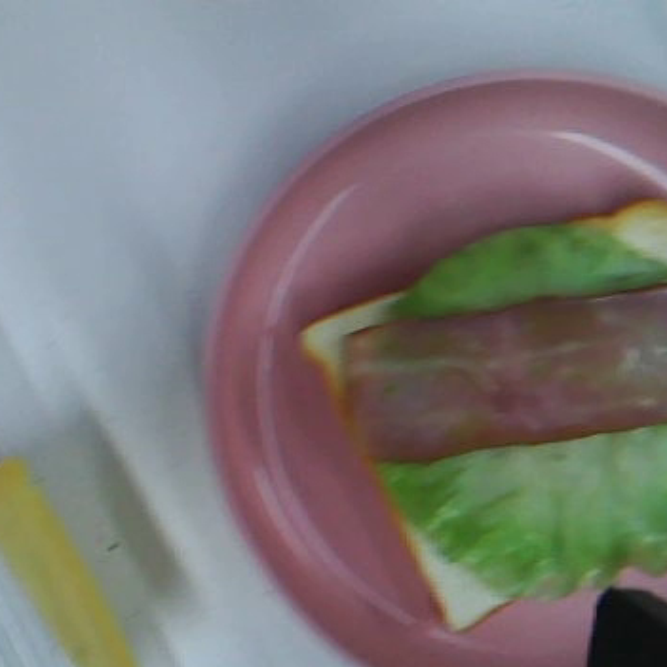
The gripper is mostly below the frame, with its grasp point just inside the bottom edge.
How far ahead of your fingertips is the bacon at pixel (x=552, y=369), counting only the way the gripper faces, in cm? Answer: about 16.8 centimetres
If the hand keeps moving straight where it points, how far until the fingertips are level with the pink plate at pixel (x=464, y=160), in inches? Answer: about 8.6 inches
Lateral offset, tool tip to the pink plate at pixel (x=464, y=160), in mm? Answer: 86 millimetres to the right
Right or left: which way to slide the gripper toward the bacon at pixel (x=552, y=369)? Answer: right
